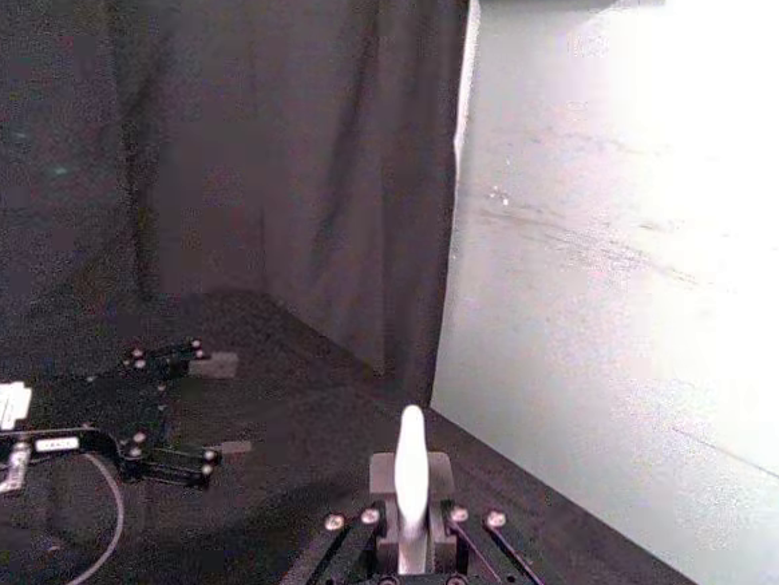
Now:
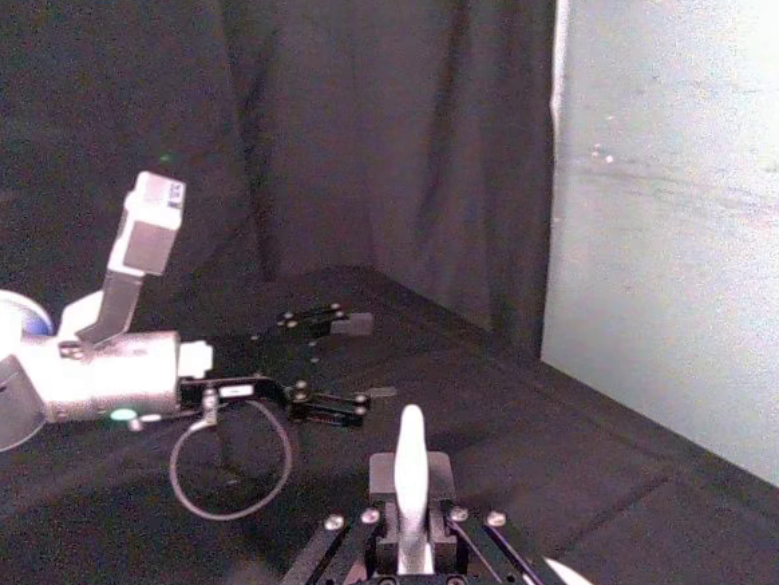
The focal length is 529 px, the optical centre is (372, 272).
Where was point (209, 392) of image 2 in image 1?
[19, 447]
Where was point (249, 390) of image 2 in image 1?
[74, 443]
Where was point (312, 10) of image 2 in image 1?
[213, 14]
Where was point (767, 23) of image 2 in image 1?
[649, 90]
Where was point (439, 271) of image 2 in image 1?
[333, 301]
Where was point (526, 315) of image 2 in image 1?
[419, 352]
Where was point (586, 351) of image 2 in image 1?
[475, 391]
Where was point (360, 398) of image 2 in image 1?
[209, 454]
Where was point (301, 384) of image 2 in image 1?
[139, 437]
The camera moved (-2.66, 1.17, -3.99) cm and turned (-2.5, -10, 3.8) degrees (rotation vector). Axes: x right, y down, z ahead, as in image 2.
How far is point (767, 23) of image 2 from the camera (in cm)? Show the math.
In image 1: (649, 90)
Lens distortion: small
With the camera's turn undone = (649, 90) rotated by (2.5, 10, -3.8) degrees = (771, 17)
Parallax in y = 17 - 23 = -6 px, too small to triangulate
Depth ≈ 60.3 cm
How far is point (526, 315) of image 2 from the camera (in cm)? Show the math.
In image 1: (419, 352)
Lens distortion: small
With the camera's turn undone = (419, 352) rotated by (2.5, 10, -3.8) degrees = (519, 324)
Parallax in y = 324 - 315 = 9 px, too small to triangulate
Depth ≈ 96.0 cm
